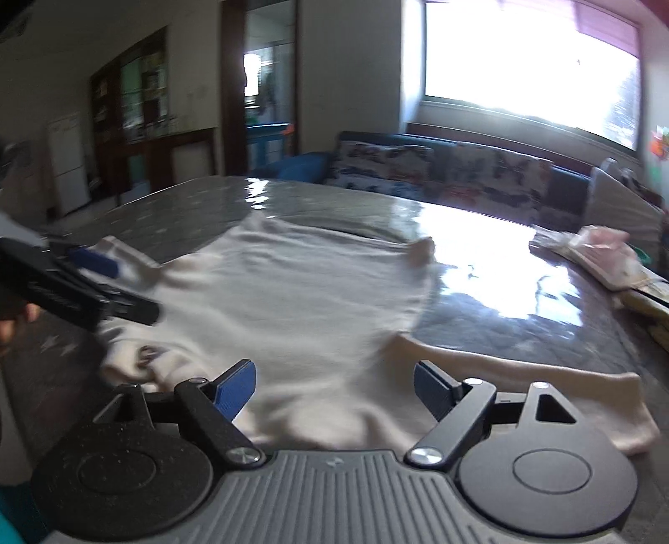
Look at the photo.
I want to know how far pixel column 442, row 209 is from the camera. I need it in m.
about 0.563 metres
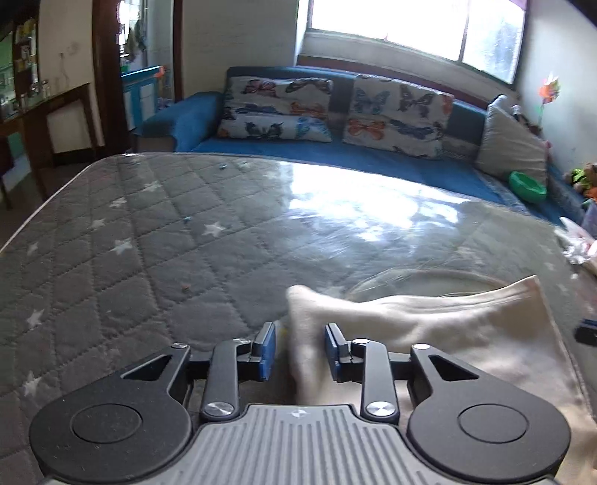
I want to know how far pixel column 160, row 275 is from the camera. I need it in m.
about 0.224 metres
